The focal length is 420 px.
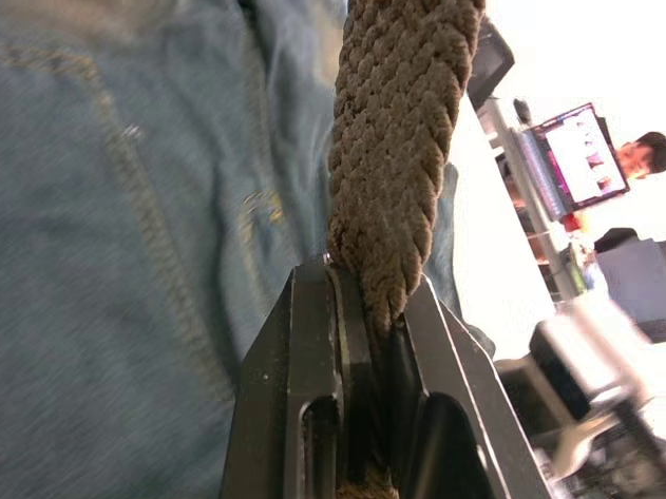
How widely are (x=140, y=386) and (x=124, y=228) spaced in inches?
2.59

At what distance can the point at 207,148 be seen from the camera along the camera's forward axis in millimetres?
222

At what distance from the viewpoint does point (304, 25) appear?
318mm

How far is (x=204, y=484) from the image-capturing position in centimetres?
15.2

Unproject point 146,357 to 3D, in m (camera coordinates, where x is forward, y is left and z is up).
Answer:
(0.162, 0.073, -0.042)

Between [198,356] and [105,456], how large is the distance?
53 mm

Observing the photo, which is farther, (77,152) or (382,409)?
(77,152)

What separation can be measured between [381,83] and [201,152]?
0.167 metres

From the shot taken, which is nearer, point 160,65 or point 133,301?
point 133,301

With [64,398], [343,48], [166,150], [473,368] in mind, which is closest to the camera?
[473,368]

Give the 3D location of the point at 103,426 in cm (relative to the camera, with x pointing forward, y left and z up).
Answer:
(13.7, 7.6, -5.9)

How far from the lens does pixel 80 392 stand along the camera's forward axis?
0.449 ft

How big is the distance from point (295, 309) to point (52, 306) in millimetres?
118

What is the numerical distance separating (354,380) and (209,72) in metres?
0.231

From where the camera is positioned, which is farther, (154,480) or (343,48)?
(154,480)

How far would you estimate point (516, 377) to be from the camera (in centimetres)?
20.6

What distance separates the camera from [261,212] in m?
0.237

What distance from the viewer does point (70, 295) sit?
148 millimetres

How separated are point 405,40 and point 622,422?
20.0 centimetres

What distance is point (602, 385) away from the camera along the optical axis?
17.2 cm

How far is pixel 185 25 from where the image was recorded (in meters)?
0.234

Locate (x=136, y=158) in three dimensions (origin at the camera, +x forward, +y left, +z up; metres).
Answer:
(0.189, 0.090, 0.041)

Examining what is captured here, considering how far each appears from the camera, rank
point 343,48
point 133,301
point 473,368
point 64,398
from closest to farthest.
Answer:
point 473,368, point 343,48, point 64,398, point 133,301
